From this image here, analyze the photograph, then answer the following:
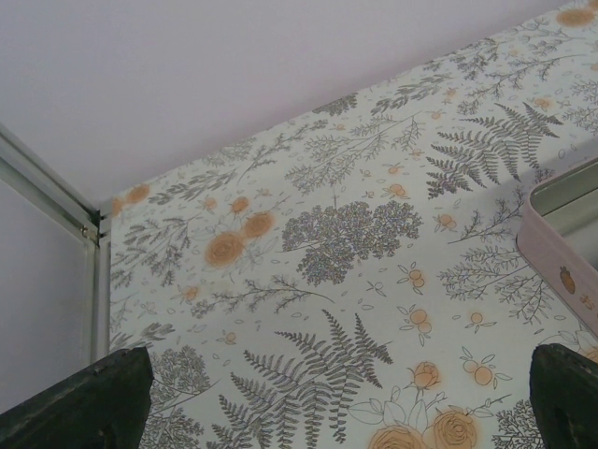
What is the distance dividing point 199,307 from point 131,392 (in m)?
0.29

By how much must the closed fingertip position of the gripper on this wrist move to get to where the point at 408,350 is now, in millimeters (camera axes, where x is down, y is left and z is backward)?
(59, -72, -198)

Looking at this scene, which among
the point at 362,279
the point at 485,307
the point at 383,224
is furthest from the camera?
the point at 383,224

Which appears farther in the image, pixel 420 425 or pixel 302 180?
pixel 302 180

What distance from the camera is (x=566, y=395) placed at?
2.99 inches

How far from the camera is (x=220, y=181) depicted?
0.46 meters

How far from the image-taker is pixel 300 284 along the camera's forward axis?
354 millimetres

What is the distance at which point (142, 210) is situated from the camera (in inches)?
18.61

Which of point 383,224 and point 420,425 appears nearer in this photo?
point 420,425

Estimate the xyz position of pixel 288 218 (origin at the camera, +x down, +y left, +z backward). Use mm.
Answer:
(-6, 10, -402)

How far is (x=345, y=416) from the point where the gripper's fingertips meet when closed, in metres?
0.21

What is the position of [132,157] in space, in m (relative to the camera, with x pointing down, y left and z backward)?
(-0.079, 0.195, -0.492)

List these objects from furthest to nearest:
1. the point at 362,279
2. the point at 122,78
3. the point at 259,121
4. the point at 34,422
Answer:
the point at 259,121
the point at 122,78
the point at 362,279
the point at 34,422

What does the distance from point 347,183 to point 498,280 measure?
171mm

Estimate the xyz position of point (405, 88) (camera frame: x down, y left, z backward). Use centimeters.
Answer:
(-16.1, -12.7, -46.9)

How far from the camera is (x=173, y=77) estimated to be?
43.7 centimetres

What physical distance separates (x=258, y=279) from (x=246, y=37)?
0.25 m

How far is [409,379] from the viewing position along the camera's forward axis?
0.922ft

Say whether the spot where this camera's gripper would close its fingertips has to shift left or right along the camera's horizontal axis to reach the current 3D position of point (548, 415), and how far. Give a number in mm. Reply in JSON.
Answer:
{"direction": "right", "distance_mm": 45}

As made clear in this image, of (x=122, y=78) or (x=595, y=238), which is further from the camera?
(x=122, y=78)

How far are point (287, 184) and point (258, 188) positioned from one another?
0.03m

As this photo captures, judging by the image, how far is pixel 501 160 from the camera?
14.52 inches

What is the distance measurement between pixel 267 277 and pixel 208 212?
0.377ft

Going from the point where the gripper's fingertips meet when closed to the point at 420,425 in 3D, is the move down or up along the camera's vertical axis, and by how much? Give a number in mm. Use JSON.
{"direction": "down", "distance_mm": 99}

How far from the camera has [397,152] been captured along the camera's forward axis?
41.3 centimetres

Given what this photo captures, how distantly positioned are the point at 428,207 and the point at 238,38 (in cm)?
26.2

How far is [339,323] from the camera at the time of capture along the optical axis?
0.32 metres
